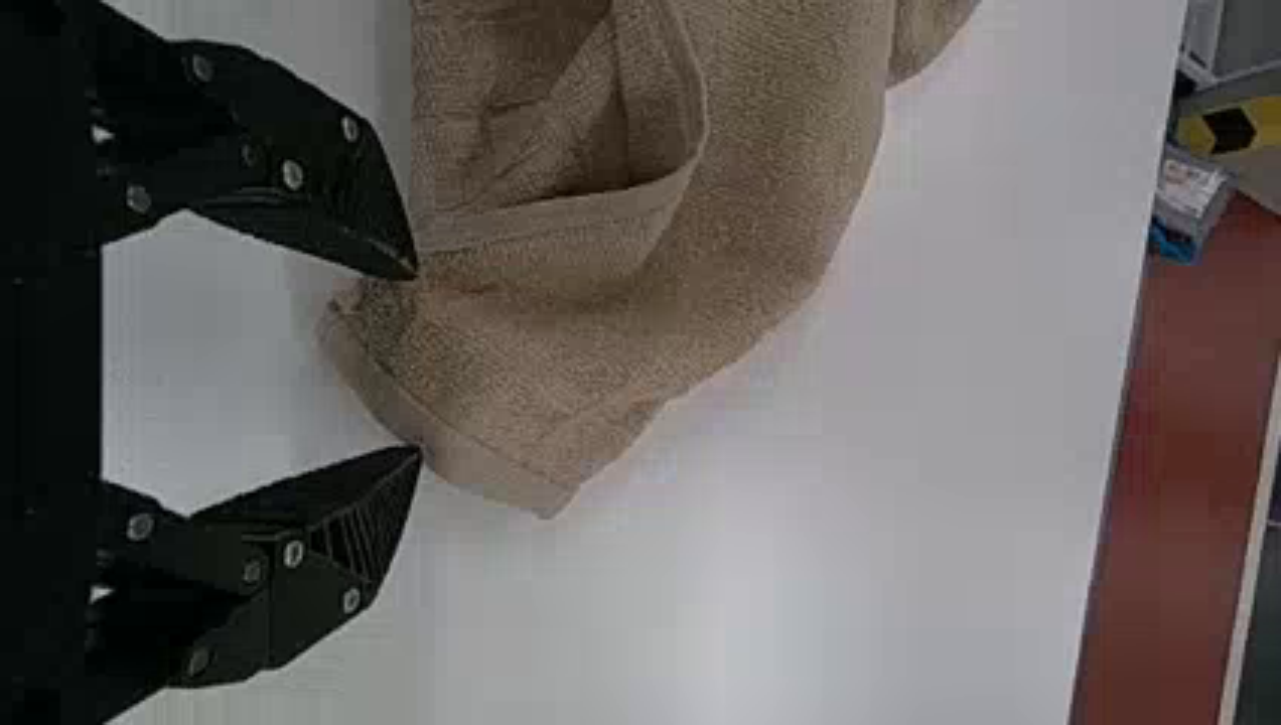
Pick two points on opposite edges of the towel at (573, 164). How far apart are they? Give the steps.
Physical span ≈ 15.0 cm
Edge pixels: (415, 76), (808, 295)
Span in the image = √((808 - 415)² + (295 - 76)²) = 450 px
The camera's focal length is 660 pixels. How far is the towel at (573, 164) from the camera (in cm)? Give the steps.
Distance = focal length × physical span / span in the image = 660 × 15.0 / 450 = 22.0 cm
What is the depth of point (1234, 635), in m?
2.167
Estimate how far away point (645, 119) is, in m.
0.201
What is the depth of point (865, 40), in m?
0.219
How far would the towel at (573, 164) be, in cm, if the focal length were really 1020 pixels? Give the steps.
Distance = focal length × physical span / span in the image = 1020 × 15.0 / 450 = 34.0 cm
